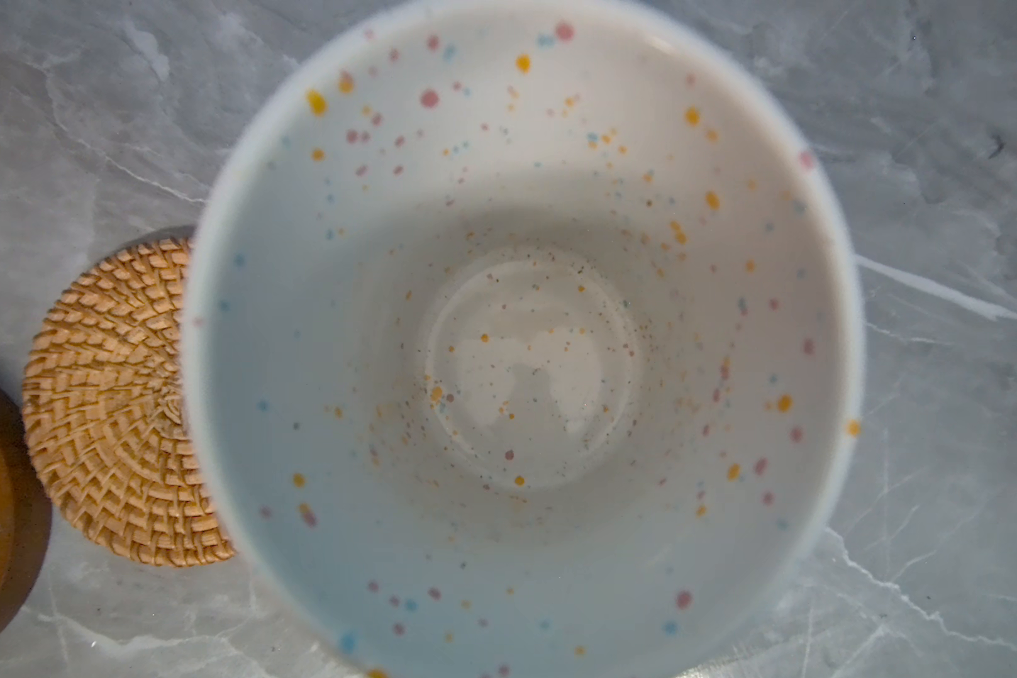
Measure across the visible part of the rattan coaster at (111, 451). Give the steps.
Actual size ≈ 9.8 cm
Edges: (96, 266), (139, 561)
Size in pixels = √((139 - 96)² + (561 - 266)²) = 298 px
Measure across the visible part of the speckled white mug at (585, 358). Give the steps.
Actual size ≈ 8.8 cm
Edges: (182, 358), (862, 358)
Size in pixels = 862 - 182 = 680 px
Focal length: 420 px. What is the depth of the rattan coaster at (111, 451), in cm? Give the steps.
Depth = focal length × actual size / size in pixels = 420 × 9.8 / 298 = 13.8 cm
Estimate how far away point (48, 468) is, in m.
0.146
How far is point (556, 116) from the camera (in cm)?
7.0
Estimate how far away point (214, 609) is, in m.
0.152
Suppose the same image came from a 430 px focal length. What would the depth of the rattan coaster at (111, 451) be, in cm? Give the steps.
Depth = focal length × actual size / size in pixels = 430 × 9.8 / 298 = 14.1 cm
